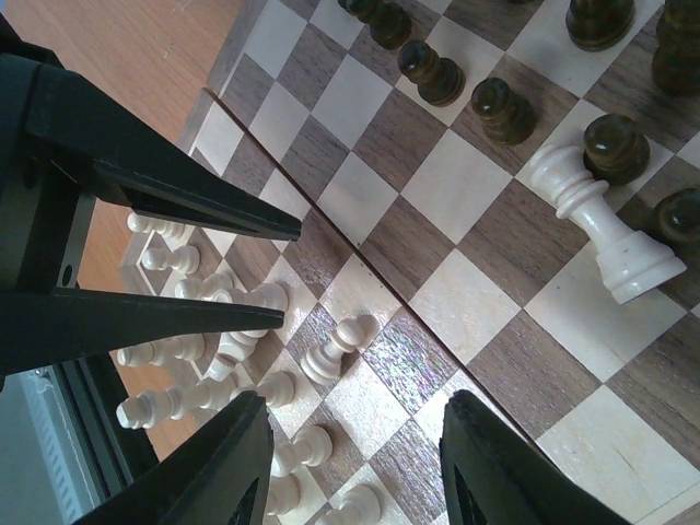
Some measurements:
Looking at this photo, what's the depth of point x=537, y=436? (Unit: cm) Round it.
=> Somewhere near 13cm.
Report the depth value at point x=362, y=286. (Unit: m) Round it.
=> Looks like 0.17m.
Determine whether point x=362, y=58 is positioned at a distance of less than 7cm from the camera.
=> No
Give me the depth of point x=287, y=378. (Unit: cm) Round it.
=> 19cm from the camera.
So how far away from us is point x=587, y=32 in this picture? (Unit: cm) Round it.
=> Point x=587, y=32 sits about 12cm away.
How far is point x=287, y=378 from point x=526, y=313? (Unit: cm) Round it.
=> Best guess: 11cm.
